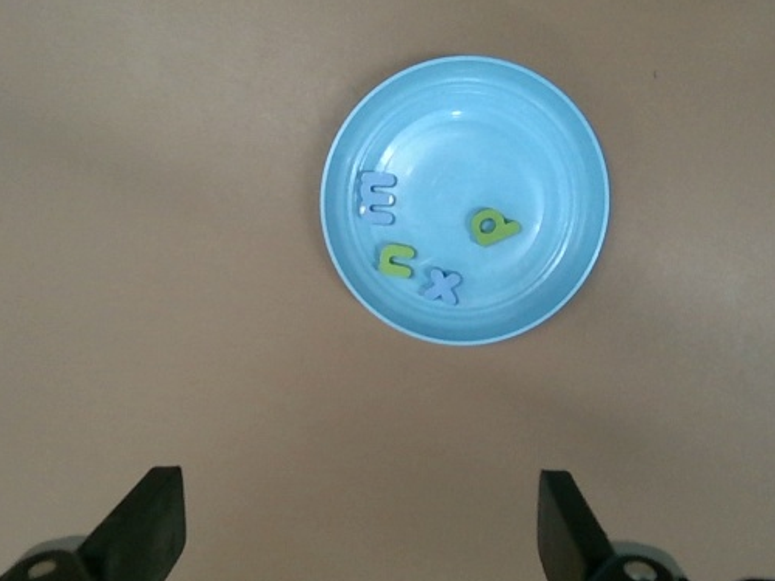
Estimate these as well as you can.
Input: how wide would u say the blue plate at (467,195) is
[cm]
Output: 19.8 cm
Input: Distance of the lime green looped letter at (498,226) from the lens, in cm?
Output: 43.2 cm
